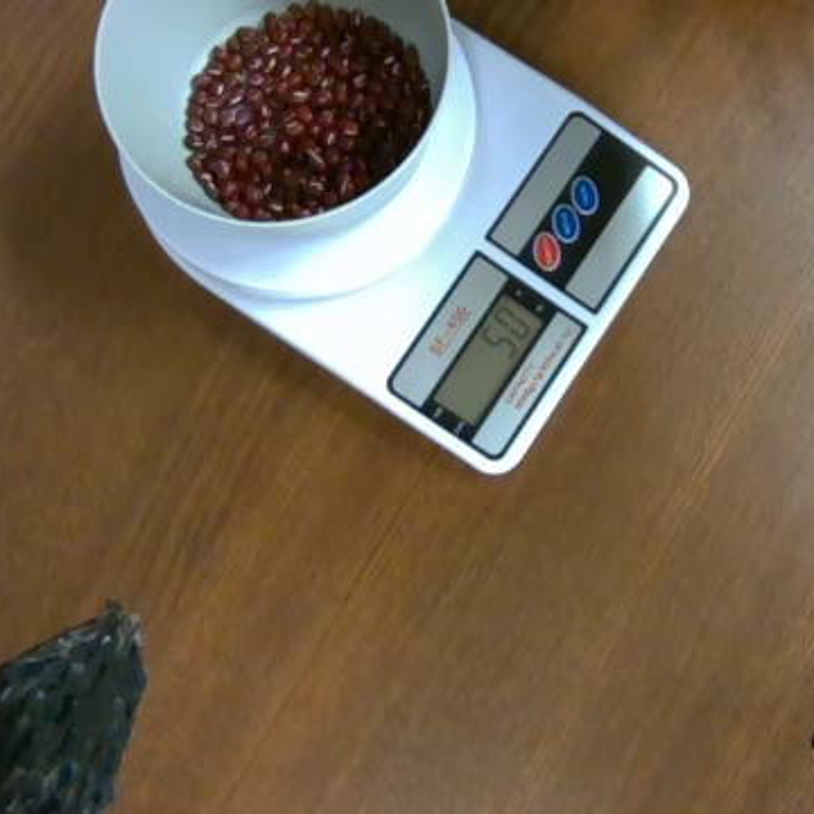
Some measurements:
In my own camera frame, to point at the bowl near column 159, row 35 I have to go up.
The forward offset of the bowl from the gripper's fingertips along the gripper's pointing direction is 0.232 meters.
The lateral move that lines the hand up with the bowl is 0.124 meters to the left.
Moving straight along its axis, the tool tip reaches the level of the grey LCD display after 0.209 meters.
With respect to the fingers, the scale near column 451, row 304 is located on the left.
The side-to-side move that centers the gripper on the grey LCD display is 0.001 meters to the right.
For the fingertips to be even with the scale, the arm must advance 0.217 meters.
